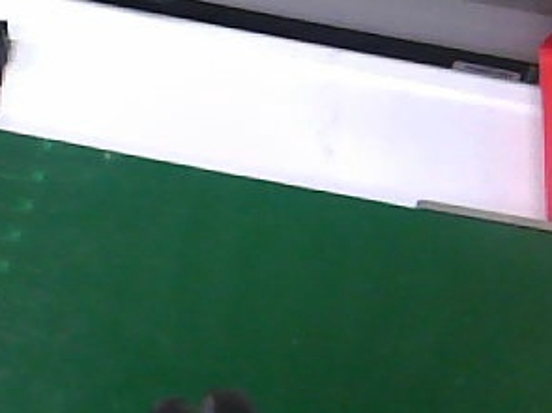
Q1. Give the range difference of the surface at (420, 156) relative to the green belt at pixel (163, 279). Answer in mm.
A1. Along the depth axis, the surface at (420, 156) lies beyond the green belt at pixel (163, 279) by 158mm.

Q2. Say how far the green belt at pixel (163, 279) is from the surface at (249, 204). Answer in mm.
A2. The green belt at pixel (163, 279) and the surface at (249, 204) are 50mm apart.

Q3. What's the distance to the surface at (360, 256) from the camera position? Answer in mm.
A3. Looking through the camera, the surface at (360, 256) is about 357mm away.

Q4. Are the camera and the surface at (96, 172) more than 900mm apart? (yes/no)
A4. No

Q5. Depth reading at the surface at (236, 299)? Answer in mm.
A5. As far as I can tell, the surface at (236, 299) is 337mm from the camera.

